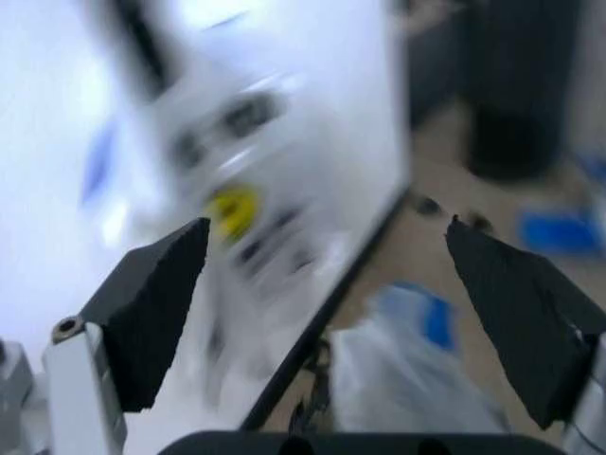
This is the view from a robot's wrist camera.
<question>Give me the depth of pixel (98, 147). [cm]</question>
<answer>32.2 cm</answer>
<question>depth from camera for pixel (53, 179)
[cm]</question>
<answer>30.1 cm</answer>
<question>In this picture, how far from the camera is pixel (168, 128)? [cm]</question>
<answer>35.9 cm</answer>
